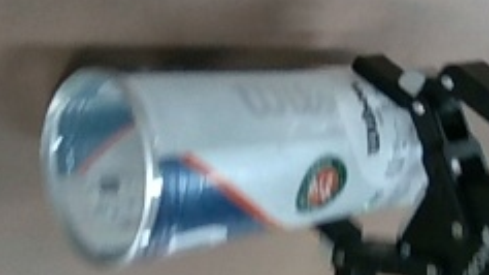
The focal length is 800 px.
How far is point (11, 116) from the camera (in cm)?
31.6
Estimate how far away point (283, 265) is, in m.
0.53
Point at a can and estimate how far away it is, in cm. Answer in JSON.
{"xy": [168, 162], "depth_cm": 27.9}
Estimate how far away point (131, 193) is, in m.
0.29
